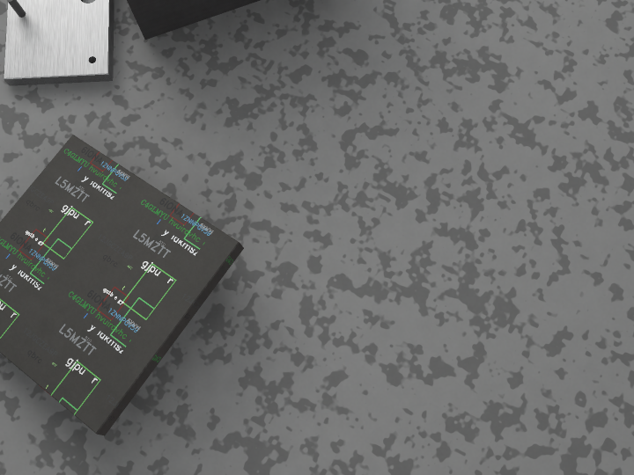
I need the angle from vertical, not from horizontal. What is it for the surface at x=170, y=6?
0°
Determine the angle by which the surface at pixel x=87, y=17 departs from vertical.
90°
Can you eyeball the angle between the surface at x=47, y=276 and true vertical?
78°
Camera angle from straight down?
14°
